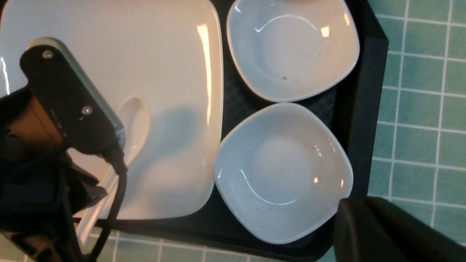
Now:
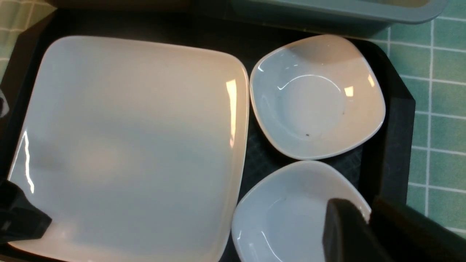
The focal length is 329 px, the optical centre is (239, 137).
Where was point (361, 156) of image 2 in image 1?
[335, 97]
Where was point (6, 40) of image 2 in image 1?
out of view
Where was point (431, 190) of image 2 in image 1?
[399, 128]
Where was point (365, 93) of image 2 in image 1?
[341, 33]
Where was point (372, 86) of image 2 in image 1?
[348, 24]
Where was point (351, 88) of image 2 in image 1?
[327, 28]
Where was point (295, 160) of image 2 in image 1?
[272, 102]
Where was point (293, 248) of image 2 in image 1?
[270, 185]
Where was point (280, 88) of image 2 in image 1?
[258, 30]
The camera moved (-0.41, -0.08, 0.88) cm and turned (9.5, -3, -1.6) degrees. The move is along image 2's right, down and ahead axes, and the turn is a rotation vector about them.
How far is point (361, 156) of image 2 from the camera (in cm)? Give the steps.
Match in image 1: (335, 97)
Lens distortion: small
Without the rotation = (335, 97) rotated by (-9.5, 3, 1.6) degrees = (354, 155)
Disparity in x = 354 - 361 = -7 px, too small to triangulate
Estimated depth ≈ 34.2 cm
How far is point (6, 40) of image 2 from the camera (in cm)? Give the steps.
Match in image 1: out of view, so can't triangulate
Estimated depth ≈ 41.7 cm
